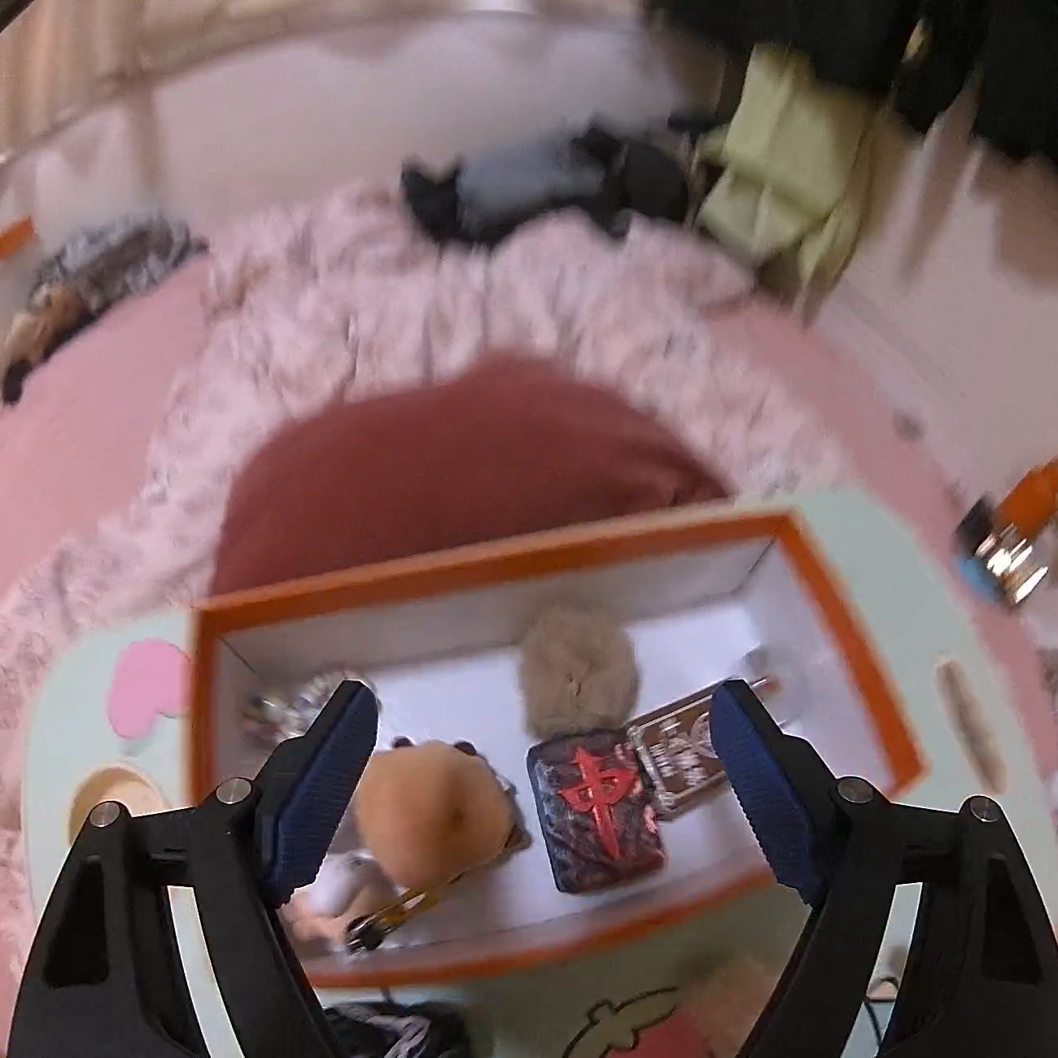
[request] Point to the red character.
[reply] <596, 810>
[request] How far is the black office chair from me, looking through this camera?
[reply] I don't see a black office chair.
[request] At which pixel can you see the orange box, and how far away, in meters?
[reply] <852, 644>, 0.154 m
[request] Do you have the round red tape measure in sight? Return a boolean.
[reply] False
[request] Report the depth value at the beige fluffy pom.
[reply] The camera is 0.174 m from the beige fluffy pom.
